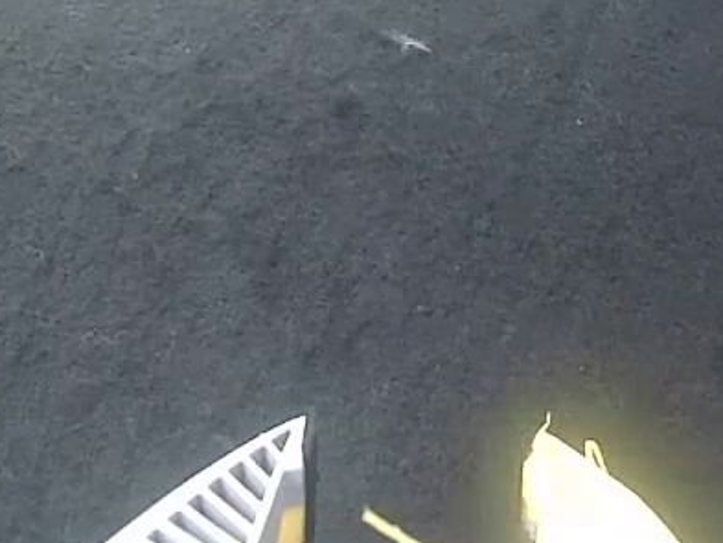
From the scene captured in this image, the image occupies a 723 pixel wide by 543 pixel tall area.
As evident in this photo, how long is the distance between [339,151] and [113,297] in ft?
0.251

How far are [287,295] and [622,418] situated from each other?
90 mm

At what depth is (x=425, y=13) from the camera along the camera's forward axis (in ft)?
0.921

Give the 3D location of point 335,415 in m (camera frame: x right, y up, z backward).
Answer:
(-0.006, -0.035, -0.202)

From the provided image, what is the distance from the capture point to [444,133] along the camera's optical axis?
25.1 cm

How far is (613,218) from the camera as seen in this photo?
230 millimetres

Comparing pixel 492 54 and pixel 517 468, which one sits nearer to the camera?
pixel 517 468

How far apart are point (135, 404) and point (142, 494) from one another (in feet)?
0.076

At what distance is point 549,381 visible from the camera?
204mm

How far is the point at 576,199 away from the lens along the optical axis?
23.5 centimetres

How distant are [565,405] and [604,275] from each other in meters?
0.040

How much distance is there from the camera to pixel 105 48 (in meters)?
0.278

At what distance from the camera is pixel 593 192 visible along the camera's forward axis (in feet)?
0.774

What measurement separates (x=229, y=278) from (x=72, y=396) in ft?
0.159

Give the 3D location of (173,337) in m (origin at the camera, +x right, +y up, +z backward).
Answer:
(-0.048, -0.017, -0.216)

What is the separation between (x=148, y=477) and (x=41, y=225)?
0.084 metres

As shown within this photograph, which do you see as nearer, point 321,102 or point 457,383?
point 457,383

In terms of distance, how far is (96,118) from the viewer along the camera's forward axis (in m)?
0.260

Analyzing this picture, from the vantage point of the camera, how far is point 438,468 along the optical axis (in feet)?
0.634

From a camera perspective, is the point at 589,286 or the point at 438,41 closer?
the point at 589,286

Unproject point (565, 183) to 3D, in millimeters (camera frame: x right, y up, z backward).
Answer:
(59, 25, -238)
